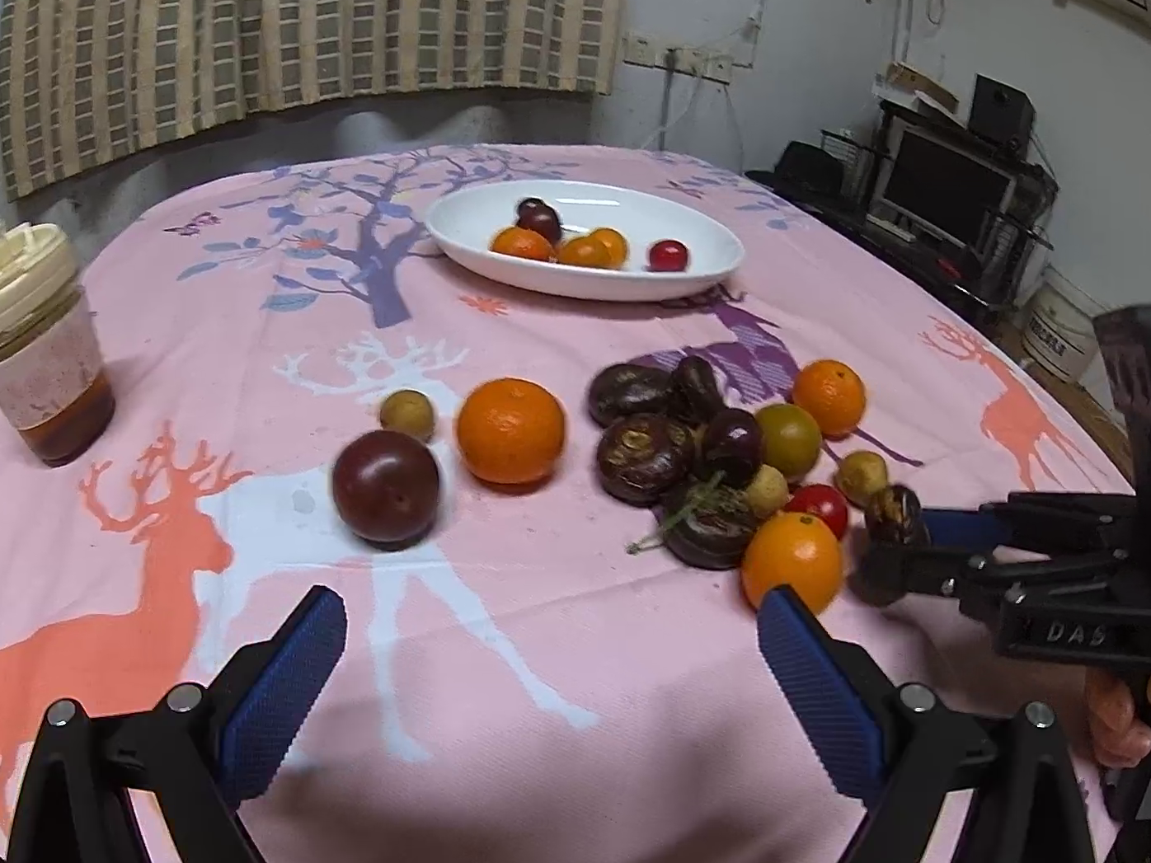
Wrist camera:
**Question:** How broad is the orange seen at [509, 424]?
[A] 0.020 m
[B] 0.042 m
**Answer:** [B]

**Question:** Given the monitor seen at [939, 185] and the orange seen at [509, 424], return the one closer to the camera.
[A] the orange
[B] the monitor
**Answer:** [A]

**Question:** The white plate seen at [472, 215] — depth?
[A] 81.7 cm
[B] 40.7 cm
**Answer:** [B]

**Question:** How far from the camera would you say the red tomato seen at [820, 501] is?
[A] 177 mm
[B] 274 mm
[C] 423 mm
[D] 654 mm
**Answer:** [A]

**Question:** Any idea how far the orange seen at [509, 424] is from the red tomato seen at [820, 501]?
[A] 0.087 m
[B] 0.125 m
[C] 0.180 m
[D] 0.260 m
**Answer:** [B]

